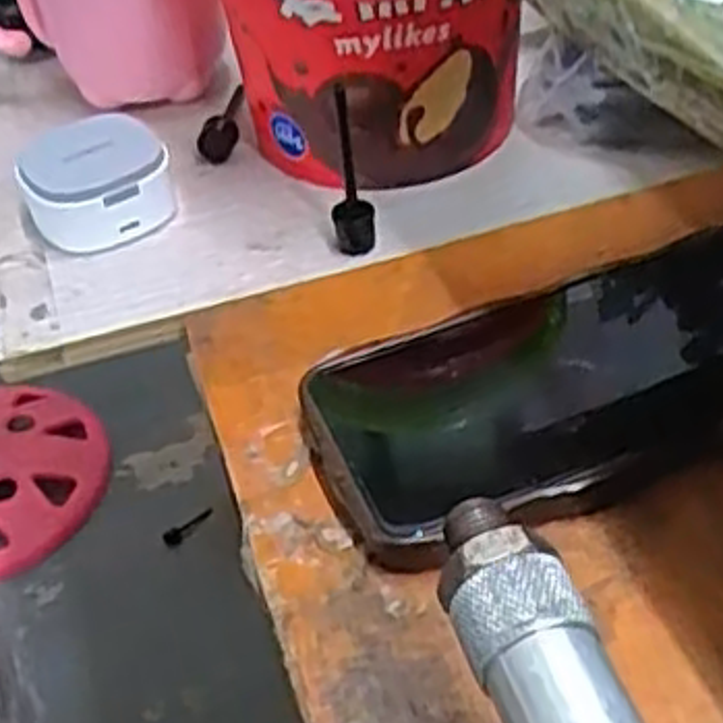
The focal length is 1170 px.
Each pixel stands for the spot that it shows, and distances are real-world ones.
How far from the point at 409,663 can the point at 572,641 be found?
0.092 metres

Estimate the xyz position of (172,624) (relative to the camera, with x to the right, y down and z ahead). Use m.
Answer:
(-0.190, 0.265, 1.184)

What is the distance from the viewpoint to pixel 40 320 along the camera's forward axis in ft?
1.347

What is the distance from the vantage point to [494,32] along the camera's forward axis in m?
0.423

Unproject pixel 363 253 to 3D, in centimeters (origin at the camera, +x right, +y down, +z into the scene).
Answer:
(0.1, -3.8, 41.6)

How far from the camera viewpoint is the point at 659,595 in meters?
0.294

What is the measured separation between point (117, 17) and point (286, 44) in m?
0.114

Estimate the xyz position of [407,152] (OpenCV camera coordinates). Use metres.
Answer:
(0.017, -0.079, 0.438)

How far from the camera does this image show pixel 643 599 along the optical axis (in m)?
0.294

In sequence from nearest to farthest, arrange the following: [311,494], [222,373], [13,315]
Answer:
[311,494] → [222,373] → [13,315]

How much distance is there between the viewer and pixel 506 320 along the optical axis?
19.07 inches

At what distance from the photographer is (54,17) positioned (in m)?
0.503

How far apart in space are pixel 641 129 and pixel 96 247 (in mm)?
213

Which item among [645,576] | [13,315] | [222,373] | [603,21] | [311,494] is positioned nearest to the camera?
[603,21]

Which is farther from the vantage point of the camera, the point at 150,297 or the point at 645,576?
the point at 150,297

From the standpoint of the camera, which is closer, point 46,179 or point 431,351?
point 46,179

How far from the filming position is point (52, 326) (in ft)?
1.334

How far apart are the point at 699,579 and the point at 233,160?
262 mm

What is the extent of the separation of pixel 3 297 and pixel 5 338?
0.075 feet

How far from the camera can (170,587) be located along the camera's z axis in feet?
4.008

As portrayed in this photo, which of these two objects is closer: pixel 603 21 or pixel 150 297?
pixel 603 21

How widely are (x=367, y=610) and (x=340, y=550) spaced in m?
0.022

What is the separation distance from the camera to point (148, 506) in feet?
4.272
